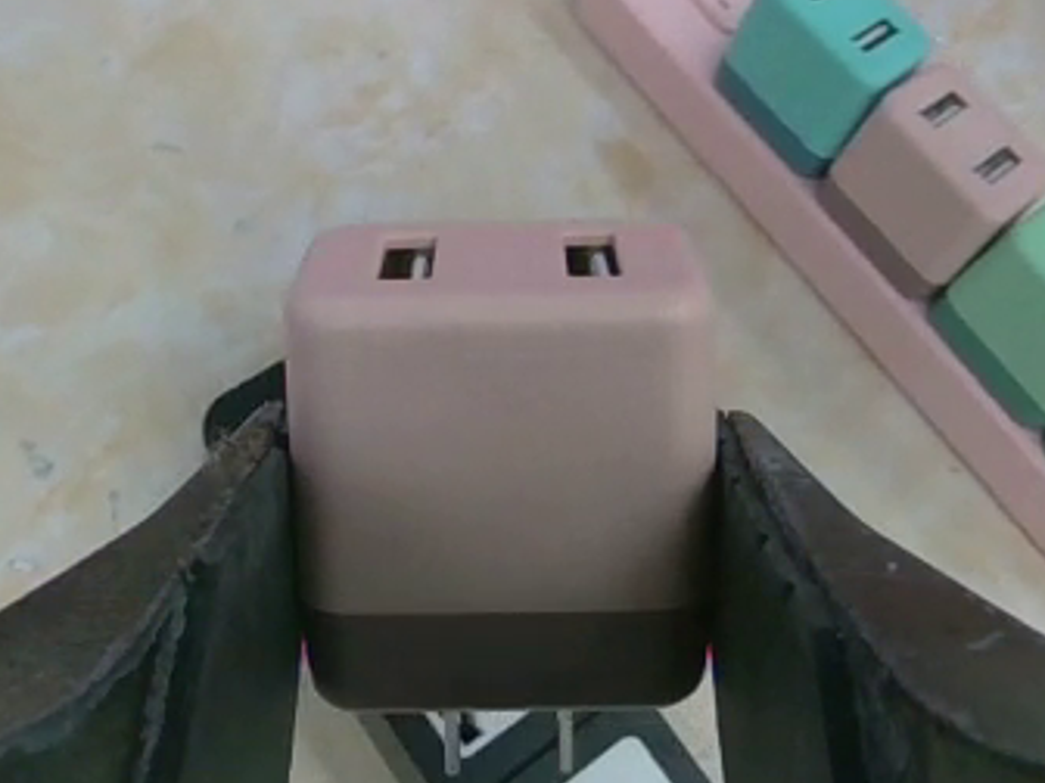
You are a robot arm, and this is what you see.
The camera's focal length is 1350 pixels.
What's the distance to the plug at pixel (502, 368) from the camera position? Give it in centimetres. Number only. 12.1
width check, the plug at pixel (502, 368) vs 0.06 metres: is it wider No.
